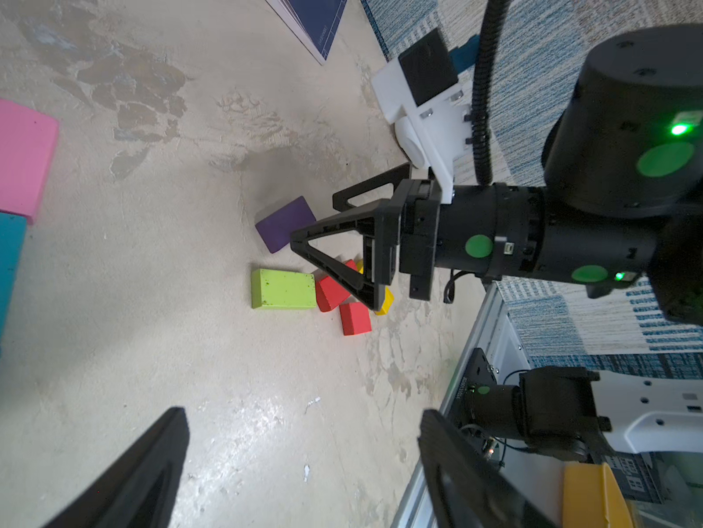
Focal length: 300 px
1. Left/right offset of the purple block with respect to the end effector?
Left by 1.5 centimetres.
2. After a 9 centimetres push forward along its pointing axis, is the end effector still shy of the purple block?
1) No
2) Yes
2) Yes
